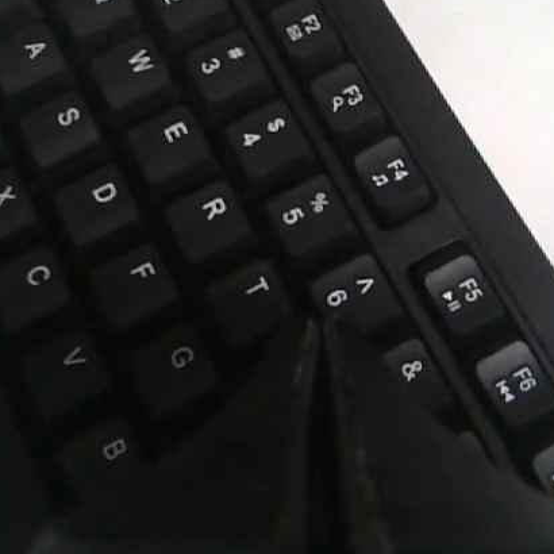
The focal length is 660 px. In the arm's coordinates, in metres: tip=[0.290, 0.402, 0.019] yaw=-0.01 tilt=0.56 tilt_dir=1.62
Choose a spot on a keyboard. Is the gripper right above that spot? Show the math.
Keyboard: at (103, 195)
Where the gripper would land: (320, 399)
Error right in the image ≈ -0.045 m
Error up in the image ≈ 0.042 m
Image right, in the arm's axes = (cos(yaw), sin(yaw)) = (cos(-0.01), sin(-0.01)) = (1.000, -0.010)
Image up, in the arm's axes = (-sin(yaw), cos(yaw)) = (0.010, 1.000)
Move = error right × image right + error up × image up = -0.045 × (1.000, -0.010) + 0.042 × (0.010, 1.000) = (-0.045, 0.042) m
Goal = tip + move = (0.290, 0.402) + (-0.045, 0.042) = (0.245, 0.444) m
Length of the move = √((-0.045)² + 0.042²) = 0.062 m
Lined up (within 0.02 m)? 0.062 ≥ 0.02, so no
